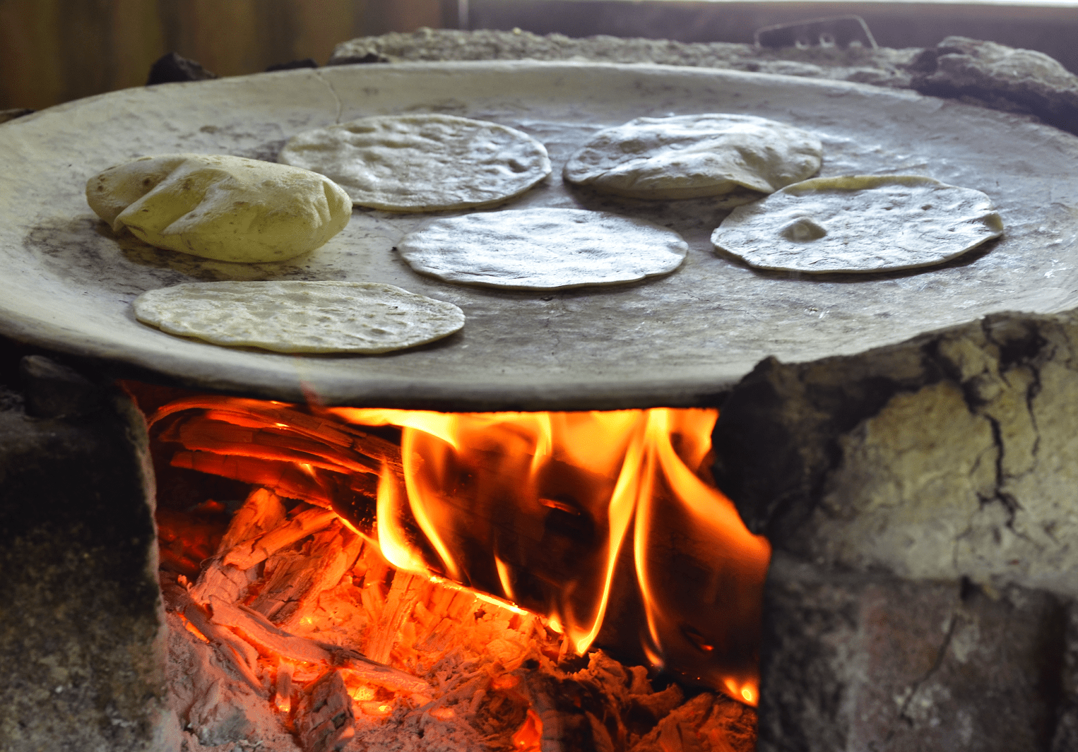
Longest visible extent of the puffed tortilla at (299,316), in mm? Digits only.
=> 150
What is the distance between the camera and the puffed tortilla at (299,316), in mm? Digits only.
=> 557
